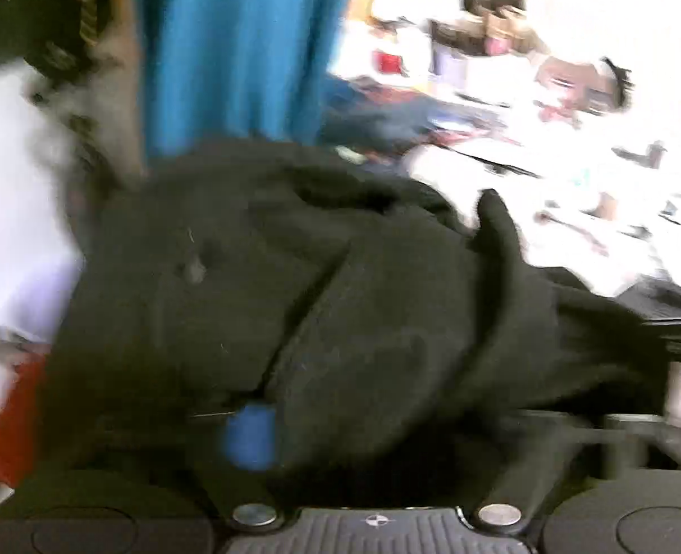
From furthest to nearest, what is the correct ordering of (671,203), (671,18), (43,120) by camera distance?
(43,120)
(671,203)
(671,18)

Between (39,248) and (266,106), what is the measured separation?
156.5 centimetres

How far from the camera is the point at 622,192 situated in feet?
2.13

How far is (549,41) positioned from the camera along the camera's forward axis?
0.67 m

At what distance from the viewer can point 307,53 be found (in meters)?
0.51

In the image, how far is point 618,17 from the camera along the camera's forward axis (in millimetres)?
573

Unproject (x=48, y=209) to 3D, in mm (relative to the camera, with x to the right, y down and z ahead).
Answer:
(-1248, -297, 1469)

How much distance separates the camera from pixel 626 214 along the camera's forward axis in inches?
24.67

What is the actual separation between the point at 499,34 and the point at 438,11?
129mm

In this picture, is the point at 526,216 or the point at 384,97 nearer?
the point at 526,216

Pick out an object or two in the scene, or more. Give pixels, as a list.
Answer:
- black sweater (317, 287)

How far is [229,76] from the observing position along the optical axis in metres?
0.45

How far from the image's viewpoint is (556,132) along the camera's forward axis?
0.68m

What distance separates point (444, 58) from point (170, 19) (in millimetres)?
540

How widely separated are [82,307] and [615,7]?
928 mm

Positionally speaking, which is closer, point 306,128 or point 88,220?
point 306,128

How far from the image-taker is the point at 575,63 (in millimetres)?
669

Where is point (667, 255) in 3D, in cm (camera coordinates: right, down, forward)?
(48.4, -3.8, 49.2)
